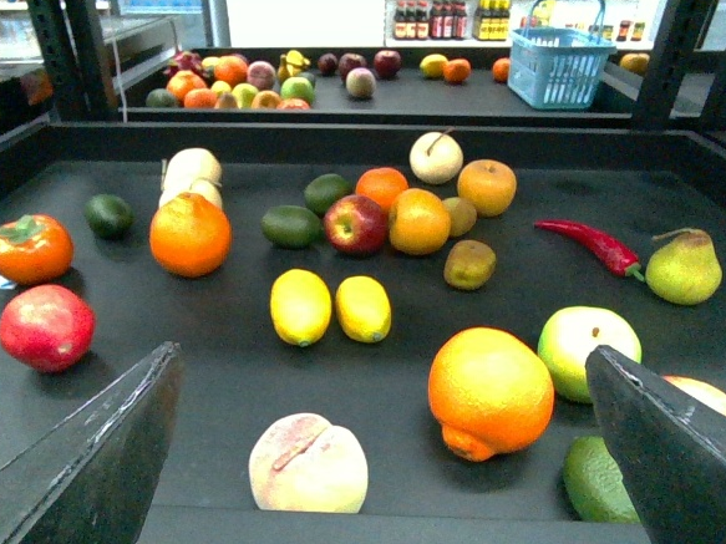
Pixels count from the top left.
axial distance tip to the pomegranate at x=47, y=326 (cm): 27.9
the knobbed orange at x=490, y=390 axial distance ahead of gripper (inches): 7.5
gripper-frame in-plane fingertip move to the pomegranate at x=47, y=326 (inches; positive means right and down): [-10.9, 8.5]
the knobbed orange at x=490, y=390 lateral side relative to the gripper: right
